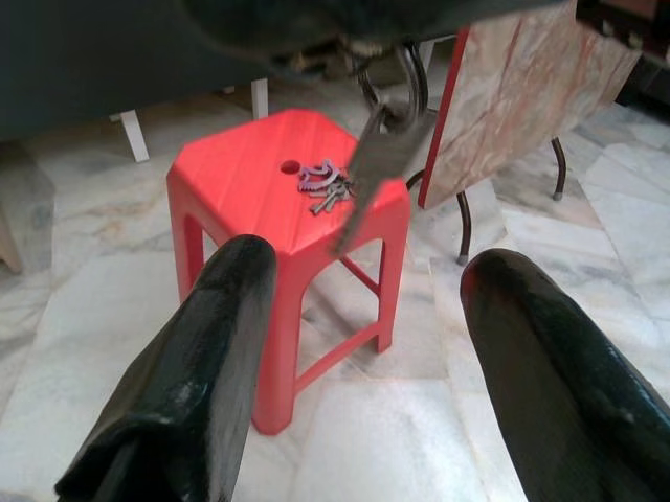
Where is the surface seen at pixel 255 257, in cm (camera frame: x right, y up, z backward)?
(-1.8, -0.2, -9.3)

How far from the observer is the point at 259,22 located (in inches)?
3.22

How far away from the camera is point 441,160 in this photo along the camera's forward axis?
2.678ft

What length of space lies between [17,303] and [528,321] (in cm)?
116.9

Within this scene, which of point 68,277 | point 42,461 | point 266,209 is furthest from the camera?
point 68,277

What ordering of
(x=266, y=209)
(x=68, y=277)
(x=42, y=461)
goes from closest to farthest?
(x=266, y=209)
(x=42, y=461)
(x=68, y=277)

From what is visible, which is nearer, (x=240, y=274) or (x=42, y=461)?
(x=240, y=274)

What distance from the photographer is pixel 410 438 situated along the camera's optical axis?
0.82 m

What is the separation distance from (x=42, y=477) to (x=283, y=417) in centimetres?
43.1

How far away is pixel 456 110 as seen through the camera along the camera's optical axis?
0.74 m

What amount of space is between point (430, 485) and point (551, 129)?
0.92 metres

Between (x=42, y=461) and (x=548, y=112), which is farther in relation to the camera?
(x=548, y=112)

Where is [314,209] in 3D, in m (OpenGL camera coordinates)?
(-0.032, 0.054, -0.562)

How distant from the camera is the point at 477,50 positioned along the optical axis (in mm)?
678

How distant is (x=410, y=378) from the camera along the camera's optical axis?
90.9cm

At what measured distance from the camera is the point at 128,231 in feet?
3.68

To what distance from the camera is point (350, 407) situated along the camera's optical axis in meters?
0.86

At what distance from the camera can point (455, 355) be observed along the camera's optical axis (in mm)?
956

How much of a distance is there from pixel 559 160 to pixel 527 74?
0.51 meters

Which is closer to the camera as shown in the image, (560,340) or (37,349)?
(560,340)

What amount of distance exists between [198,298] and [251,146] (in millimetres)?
612

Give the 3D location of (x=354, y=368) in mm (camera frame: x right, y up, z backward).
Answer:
(34, -255, -912)

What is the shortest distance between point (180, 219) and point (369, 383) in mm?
508
